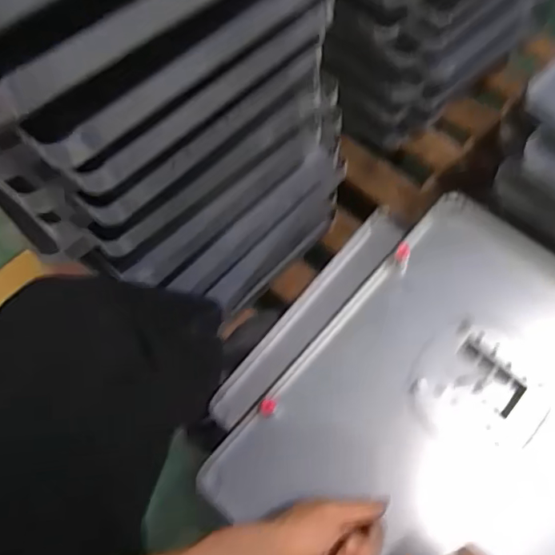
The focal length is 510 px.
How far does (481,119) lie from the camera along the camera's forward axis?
1.078 meters

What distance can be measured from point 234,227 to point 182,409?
28.7 centimetres

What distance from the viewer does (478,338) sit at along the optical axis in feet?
1.914

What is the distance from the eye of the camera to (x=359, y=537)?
451 mm

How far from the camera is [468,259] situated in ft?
1.996

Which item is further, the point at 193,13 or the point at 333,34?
the point at 333,34

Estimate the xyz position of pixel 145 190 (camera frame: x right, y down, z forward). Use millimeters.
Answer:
(-134, -90, 548)

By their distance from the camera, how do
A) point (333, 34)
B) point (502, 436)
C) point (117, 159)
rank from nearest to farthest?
point (117, 159), point (502, 436), point (333, 34)

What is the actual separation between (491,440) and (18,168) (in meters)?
0.549

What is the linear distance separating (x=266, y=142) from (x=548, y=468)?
0.525 metres

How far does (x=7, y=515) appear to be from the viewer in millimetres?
465

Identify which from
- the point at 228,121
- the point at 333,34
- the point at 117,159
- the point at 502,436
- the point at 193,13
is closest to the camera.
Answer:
the point at 193,13

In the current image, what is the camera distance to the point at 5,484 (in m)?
0.468

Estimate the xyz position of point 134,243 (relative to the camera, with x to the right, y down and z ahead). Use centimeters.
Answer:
(-16.4, -3.9, 61.8)

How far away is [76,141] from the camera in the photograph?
1.390ft

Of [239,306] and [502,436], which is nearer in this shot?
[502,436]

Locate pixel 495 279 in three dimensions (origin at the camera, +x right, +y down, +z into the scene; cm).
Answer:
(26.3, 0.3, 58.9)

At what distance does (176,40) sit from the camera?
1.465 feet

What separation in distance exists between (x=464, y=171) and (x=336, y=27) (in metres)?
0.408

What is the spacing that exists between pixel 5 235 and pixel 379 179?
2.872 feet

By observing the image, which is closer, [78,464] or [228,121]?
[78,464]

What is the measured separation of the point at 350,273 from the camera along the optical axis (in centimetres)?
69.5

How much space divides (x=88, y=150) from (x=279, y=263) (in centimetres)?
48.8
